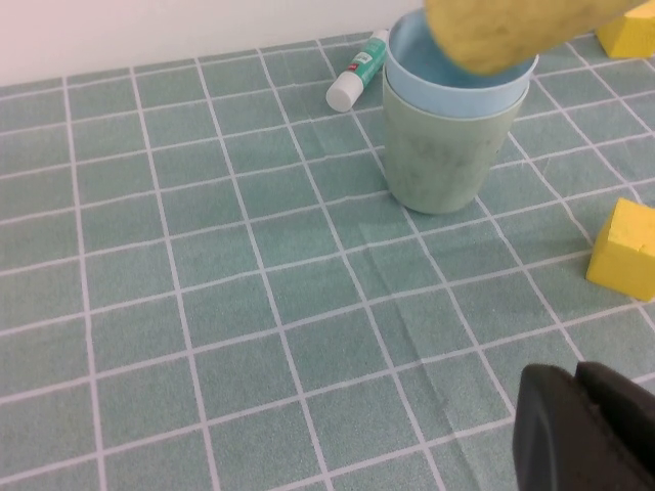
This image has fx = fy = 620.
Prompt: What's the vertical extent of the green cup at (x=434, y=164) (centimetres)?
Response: 8.3

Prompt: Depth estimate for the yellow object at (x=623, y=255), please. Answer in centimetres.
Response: 33.4

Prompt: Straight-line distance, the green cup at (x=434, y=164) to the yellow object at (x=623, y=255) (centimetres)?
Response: 11.1

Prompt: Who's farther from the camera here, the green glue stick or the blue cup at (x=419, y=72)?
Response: green glue stick

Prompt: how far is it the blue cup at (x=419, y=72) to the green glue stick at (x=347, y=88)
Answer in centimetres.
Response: 11.0

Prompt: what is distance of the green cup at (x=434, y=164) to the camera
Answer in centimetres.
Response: 34.4

